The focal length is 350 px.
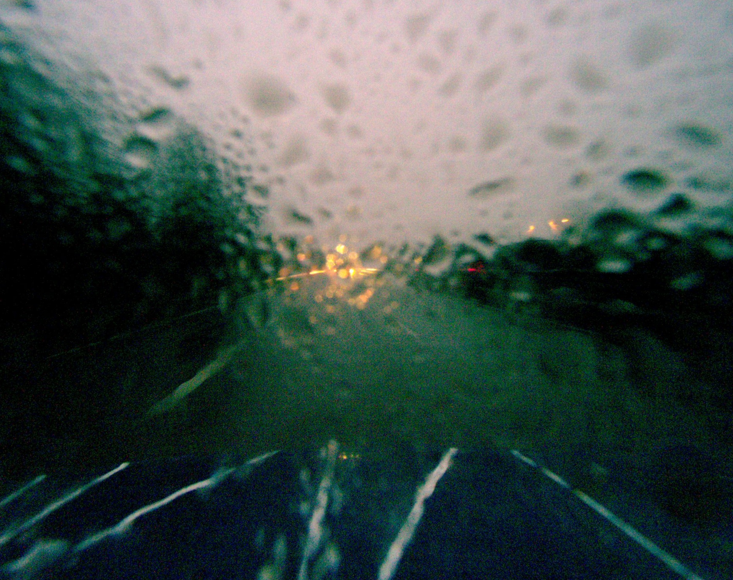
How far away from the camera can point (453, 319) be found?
10763 millimetres

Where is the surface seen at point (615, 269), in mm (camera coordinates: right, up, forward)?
(18231, 1599, 27818)

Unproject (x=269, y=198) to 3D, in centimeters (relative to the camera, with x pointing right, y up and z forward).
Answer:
(-1008, 936, 3477)

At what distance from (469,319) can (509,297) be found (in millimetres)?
5534

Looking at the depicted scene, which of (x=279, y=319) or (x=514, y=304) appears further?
(x=514, y=304)

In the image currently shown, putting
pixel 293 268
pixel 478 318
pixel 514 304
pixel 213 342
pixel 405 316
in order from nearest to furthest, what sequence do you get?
pixel 213 342 → pixel 478 318 → pixel 405 316 → pixel 514 304 → pixel 293 268

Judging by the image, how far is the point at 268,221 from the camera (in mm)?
32770

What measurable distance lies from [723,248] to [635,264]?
5.28m

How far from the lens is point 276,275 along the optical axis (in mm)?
55791

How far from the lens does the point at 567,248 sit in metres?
36.4

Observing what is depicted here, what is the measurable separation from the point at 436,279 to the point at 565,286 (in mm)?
11549

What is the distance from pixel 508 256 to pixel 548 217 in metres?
8.61

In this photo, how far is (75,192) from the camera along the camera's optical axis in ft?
36.5

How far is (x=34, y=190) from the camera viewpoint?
10507mm

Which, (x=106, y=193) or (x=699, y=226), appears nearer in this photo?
(x=106, y=193)

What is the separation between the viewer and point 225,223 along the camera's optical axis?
3306cm

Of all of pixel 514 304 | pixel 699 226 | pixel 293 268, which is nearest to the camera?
pixel 514 304

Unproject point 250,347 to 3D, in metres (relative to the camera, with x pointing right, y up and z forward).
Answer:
(-2.60, -1.27, 7.62)

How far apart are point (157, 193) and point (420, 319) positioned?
19.6 m

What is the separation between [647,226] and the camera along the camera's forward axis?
2526cm

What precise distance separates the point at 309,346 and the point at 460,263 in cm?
5524

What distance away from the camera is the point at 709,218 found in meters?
24.9

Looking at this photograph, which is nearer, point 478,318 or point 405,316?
point 478,318
